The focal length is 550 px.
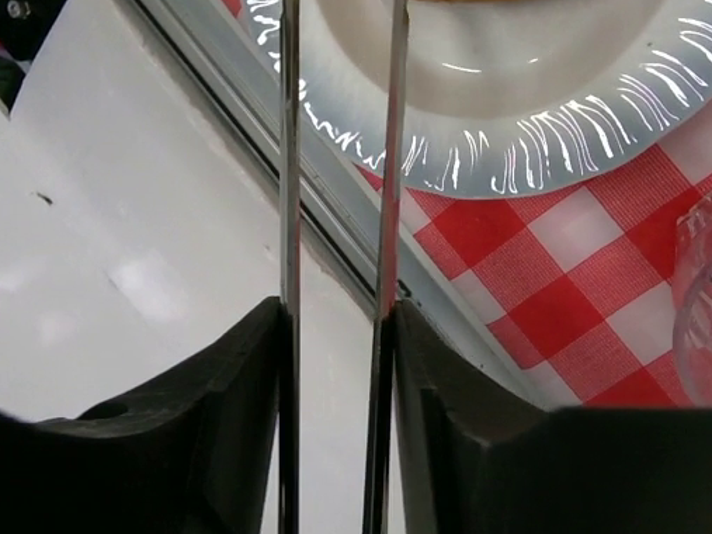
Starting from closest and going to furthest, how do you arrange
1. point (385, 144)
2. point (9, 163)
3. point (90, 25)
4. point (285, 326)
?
point (285, 326) → point (385, 144) → point (90, 25) → point (9, 163)

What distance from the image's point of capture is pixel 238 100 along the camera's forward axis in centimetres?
29.7

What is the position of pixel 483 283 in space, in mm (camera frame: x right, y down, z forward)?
(61, 8, 266)

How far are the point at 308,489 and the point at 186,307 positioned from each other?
0.146 metres

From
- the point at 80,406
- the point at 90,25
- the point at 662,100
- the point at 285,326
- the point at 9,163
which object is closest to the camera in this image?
the point at 285,326

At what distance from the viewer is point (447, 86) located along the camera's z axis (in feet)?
0.768

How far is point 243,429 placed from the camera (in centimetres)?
10.1

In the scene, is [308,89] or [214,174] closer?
[308,89]

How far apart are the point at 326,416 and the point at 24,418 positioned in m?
0.314

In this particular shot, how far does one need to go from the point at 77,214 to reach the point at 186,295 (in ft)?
0.323

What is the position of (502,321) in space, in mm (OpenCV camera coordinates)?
(71, 26, 270)

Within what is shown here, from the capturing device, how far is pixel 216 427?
0.273 ft

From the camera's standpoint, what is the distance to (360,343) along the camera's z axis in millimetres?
317

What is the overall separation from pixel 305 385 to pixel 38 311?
237 mm

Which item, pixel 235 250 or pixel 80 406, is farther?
pixel 80 406

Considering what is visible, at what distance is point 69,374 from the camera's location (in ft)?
1.455

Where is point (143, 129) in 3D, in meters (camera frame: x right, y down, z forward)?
(-0.128, -0.083, 0.328)

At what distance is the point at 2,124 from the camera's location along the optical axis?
0.377 meters

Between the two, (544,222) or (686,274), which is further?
(544,222)

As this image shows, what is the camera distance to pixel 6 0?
1.097ft

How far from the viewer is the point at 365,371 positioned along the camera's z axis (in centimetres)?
32.3

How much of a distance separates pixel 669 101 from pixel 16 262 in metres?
0.442

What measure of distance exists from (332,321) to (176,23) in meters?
0.187
